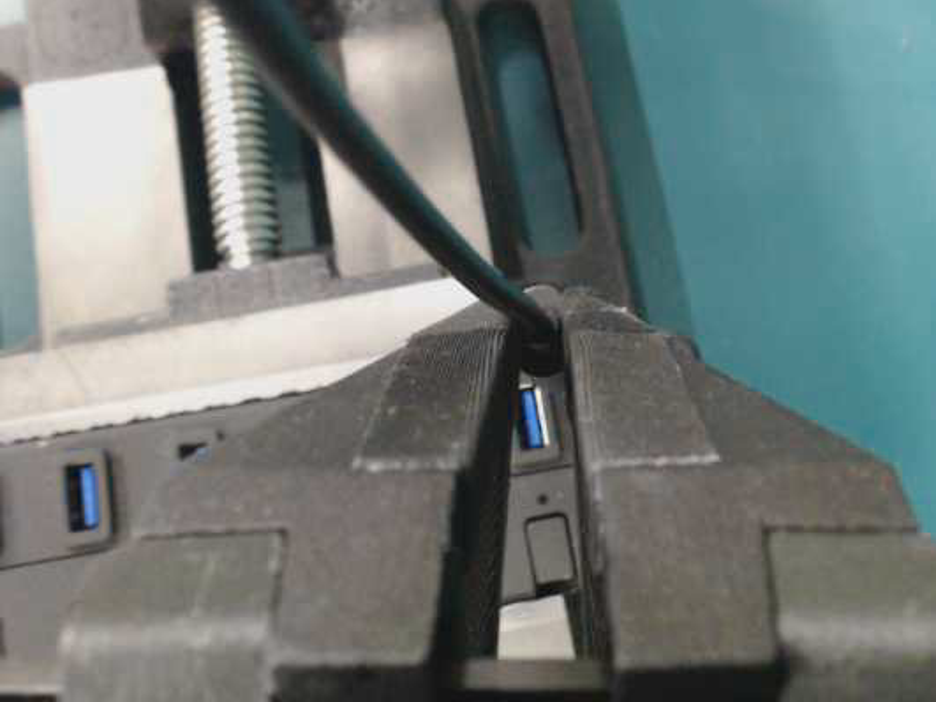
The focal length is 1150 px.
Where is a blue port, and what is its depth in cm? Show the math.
Location: (531, 433)
Opposite edges: (532, 388), (532, 448)
Size in the image = 448 - 388 = 60 px
Physical size ≈ 1.2 cm
Depth = focal length × physical size / size in the image = 1150 × 1.2 / 60 = 23.0 cm
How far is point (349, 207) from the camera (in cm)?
25.9
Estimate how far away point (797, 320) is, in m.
0.290
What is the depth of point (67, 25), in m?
0.273
